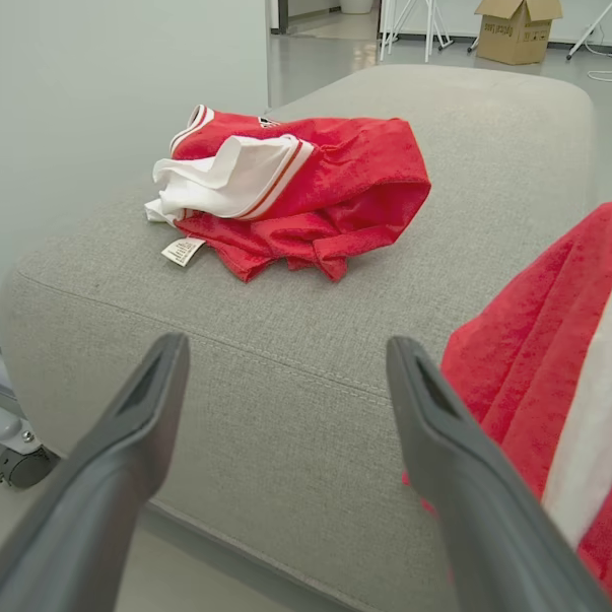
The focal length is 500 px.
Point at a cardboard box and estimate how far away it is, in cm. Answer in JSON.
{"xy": [516, 25], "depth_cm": 278.2}
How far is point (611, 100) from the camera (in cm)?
224.2
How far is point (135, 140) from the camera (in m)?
0.94
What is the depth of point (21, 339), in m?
0.49
